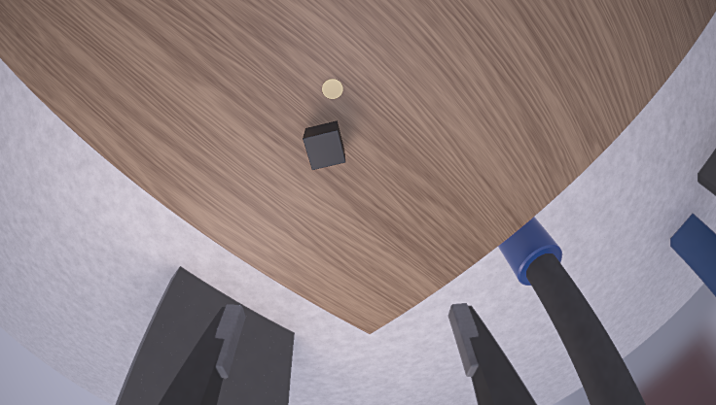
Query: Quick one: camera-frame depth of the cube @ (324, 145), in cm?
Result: 31 cm
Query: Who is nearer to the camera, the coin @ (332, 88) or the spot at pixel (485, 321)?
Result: The coin @ (332, 88)
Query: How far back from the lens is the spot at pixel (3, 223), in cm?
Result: 111 cm
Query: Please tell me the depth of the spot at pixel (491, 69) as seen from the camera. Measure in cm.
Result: 31 cm
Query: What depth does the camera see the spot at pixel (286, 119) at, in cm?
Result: 33 cm
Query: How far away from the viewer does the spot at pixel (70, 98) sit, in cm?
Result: 28 cm
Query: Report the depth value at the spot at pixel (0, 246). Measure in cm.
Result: 119 cm
